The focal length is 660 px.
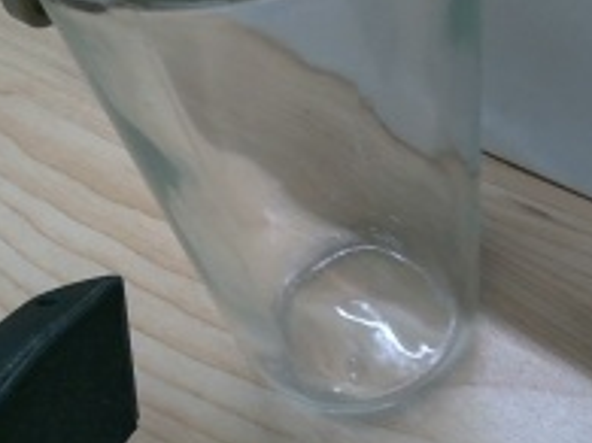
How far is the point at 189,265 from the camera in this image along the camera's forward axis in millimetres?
196

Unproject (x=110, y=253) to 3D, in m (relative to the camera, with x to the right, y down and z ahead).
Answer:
(-0.055, 0.010, 0.206)

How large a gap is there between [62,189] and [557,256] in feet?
0.525

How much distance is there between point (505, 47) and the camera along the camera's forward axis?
160 mm

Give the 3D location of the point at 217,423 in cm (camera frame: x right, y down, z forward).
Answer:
(-1.9, 4.9, 16.1)

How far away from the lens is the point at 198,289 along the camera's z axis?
0.189 m

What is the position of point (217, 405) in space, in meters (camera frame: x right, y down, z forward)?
(-0.019, 0.046, 0.164)

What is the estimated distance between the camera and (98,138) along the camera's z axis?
9.61 inches

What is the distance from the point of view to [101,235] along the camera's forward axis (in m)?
0.212

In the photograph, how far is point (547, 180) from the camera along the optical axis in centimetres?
18.4

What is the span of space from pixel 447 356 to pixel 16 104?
0.651 feet

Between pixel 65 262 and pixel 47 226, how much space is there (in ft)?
0.062

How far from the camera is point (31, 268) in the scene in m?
0.210

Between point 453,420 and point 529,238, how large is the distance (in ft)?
0.186

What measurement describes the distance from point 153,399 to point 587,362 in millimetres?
107

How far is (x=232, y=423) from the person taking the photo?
160 mm

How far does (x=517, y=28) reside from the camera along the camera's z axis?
15.3 cm

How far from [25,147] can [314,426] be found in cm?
15.7
